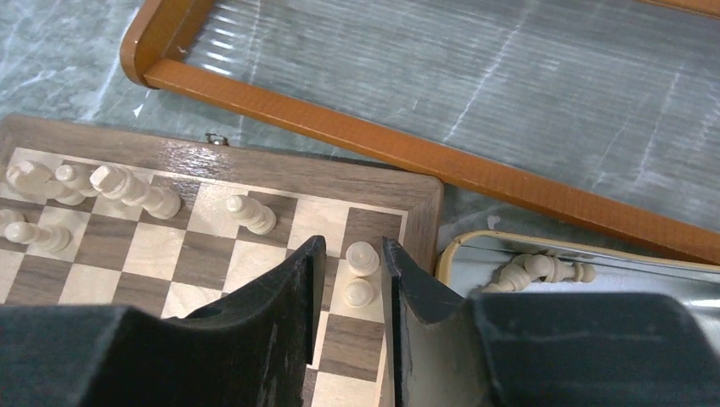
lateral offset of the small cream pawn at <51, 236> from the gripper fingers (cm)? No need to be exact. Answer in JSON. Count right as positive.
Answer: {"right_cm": -17}
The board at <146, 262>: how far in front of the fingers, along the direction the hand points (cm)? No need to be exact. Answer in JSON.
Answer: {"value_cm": 3}
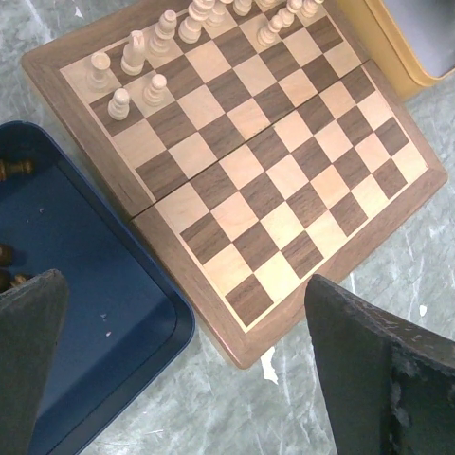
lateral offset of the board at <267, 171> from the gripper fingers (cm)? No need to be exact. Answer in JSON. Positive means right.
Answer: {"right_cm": 6}
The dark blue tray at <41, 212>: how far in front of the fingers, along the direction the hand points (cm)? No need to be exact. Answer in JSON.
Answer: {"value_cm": 12}
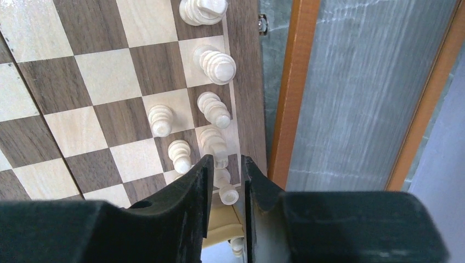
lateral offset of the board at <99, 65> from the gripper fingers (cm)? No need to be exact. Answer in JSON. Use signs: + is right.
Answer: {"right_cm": -8}
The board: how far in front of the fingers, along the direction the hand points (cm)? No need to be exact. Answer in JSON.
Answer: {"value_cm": 4}
